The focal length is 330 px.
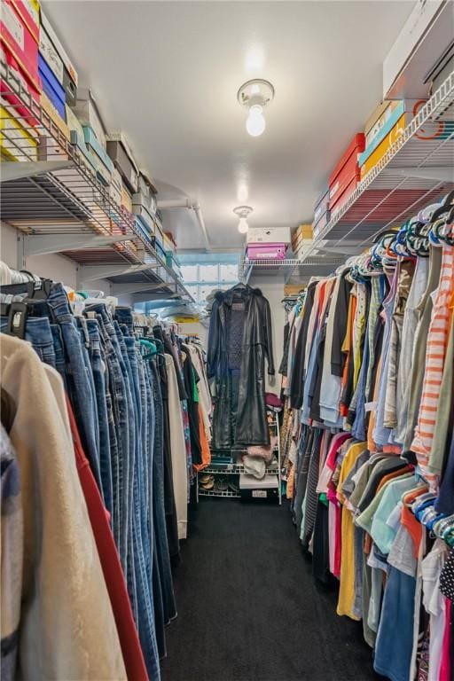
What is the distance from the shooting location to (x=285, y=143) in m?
1.85

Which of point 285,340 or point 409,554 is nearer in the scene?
point 409,554

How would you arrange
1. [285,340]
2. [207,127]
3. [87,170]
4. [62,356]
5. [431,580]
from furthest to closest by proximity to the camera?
[285,340]
[207,127]
[87,170]
[431,580]
[62,356]

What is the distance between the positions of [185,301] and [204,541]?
215cm

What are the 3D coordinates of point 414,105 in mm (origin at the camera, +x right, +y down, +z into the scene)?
(717, -900, 1252)

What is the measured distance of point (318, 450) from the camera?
6.15 ft

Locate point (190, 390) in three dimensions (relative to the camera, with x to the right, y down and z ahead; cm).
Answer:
(-24, 33, 216)

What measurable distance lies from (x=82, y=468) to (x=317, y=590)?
181cm

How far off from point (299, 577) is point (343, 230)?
6.80ft

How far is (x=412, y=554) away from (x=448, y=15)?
1593mm

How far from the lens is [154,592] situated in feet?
3.71

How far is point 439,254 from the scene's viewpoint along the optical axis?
878 mm

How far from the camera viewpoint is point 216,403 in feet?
10.0

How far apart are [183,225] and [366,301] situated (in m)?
2.12

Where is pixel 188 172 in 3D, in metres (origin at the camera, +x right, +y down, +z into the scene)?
(-0.25, -1.09, 2.12)

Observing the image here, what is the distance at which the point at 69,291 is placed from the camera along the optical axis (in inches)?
40.9

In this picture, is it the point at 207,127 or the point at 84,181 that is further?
the point at 207,127

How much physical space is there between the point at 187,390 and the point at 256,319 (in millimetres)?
1120

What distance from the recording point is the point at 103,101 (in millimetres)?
1523

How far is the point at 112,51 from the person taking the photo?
128 cm

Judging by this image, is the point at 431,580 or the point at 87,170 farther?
the point at 87,170

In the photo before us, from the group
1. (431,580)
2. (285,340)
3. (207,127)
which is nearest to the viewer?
(431,580)

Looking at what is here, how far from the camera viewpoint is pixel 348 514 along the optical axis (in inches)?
57.8
